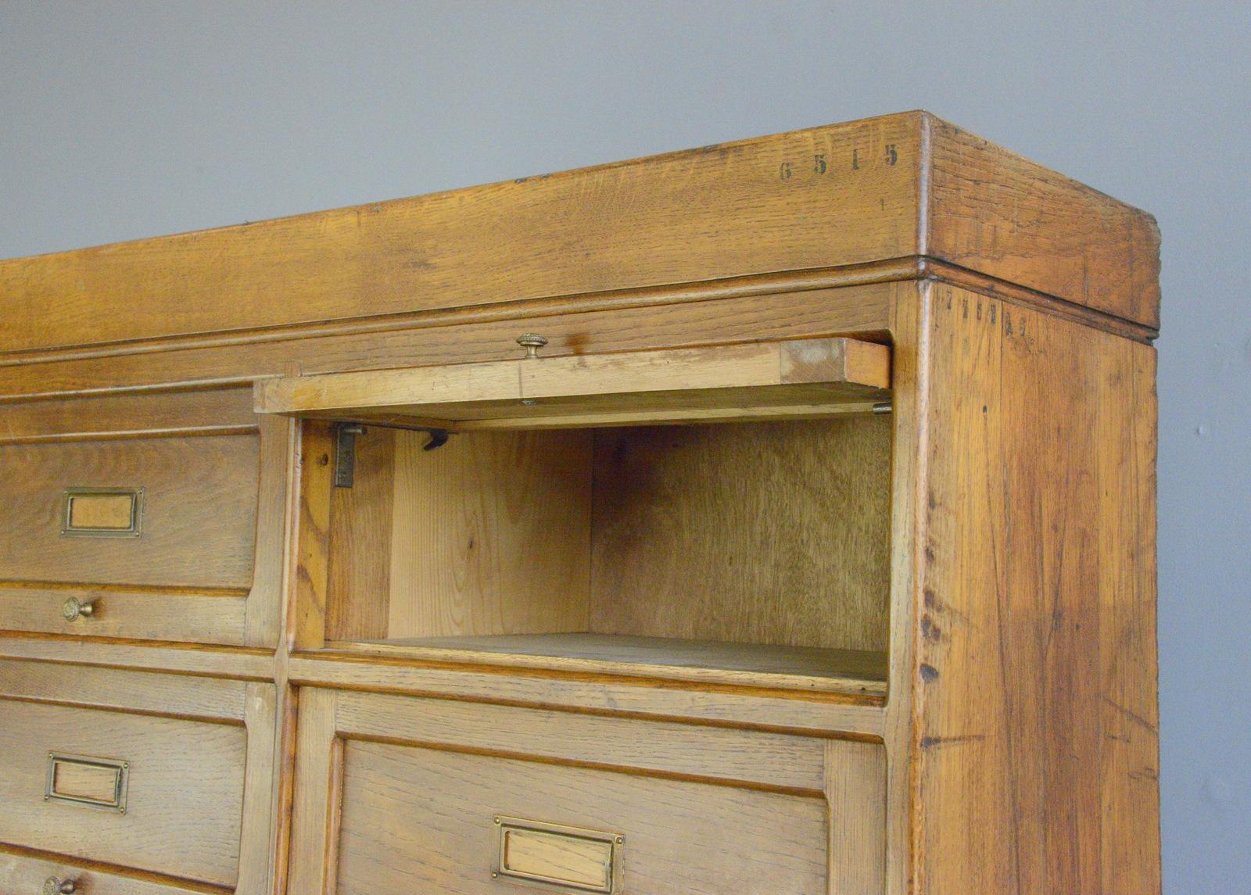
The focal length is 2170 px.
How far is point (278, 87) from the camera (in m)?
1.972
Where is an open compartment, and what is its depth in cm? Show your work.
Pixel: (613, 530)
Edges: (328, 510), (888, 545)
Size in pixels = √((888 − 328)² + (545 − 510)²) = 561 px
Physical size ≈ 38.3 cm
Depth = focal length × physical size / size in pixels = 2170 × 38.3 / 561 = 148.1 cm
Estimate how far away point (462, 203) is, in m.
1.282
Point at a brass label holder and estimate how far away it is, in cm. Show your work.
Pixel: (87, 782)
Edges: (48, 774), (128, 788)
Size in pixels = √((128 − 48)² + (788 − 774)²) = 81 px
Physical size ≈ 5.4 cm
Depth = focal length × physical size / size in pixels = 2170 × 5.4 / 81 = 144.7 cm
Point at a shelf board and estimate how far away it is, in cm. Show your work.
Pixel: (600, 388)
Edges: (256, 402), (886, 377)
Size in pixels = √((886 − 256)² + (402 − 377)²) = 630 px
Physical size ≈ 35.1 cm
Depth = focal length × physical size / size in pixels = 2170 × 35.1 / 630 = 120.9 cm
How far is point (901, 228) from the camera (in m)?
1.119
